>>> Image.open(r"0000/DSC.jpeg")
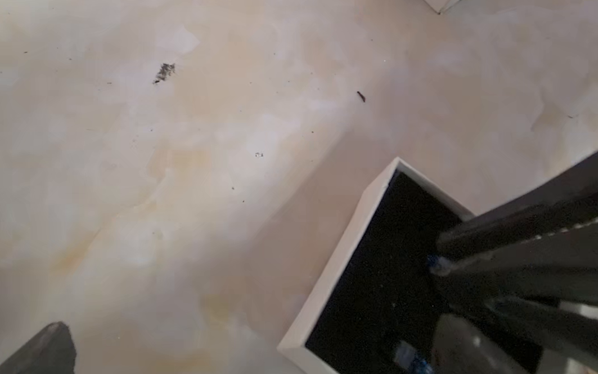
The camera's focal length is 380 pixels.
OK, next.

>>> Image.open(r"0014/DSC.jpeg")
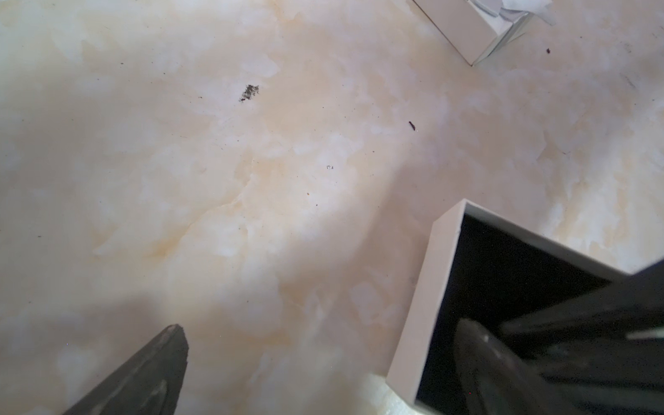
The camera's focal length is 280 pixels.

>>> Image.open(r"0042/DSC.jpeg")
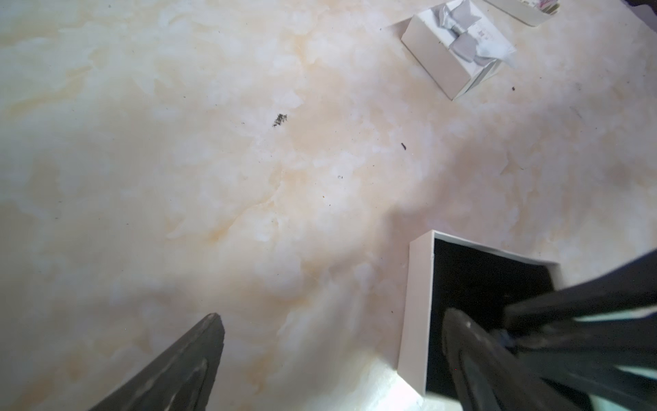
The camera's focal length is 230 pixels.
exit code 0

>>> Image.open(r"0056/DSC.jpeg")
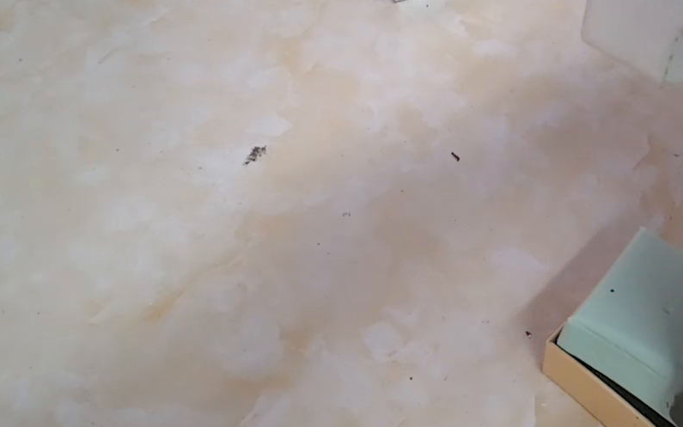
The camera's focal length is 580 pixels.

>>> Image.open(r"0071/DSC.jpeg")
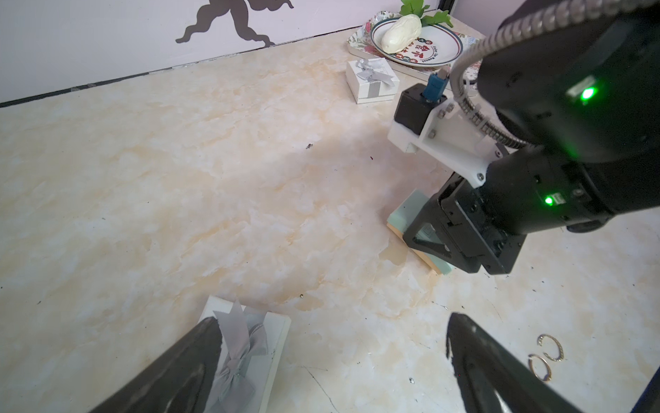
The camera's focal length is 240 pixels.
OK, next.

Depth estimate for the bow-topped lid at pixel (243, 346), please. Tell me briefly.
Its depth is about 193 mm.
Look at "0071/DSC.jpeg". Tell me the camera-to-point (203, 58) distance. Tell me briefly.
Depth: 485 mm.
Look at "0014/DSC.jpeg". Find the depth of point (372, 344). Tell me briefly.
Approximately 132 mm.
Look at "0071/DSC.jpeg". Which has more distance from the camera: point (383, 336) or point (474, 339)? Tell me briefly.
I think point (383, 336).
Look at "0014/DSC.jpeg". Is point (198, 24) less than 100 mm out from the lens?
no
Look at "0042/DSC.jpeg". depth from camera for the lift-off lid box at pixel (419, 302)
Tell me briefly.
The depth is 127 mm.
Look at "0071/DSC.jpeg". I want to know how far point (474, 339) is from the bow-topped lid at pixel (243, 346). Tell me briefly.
About 174 mm, straight-line.
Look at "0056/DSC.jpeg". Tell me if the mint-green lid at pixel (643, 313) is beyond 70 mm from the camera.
yes
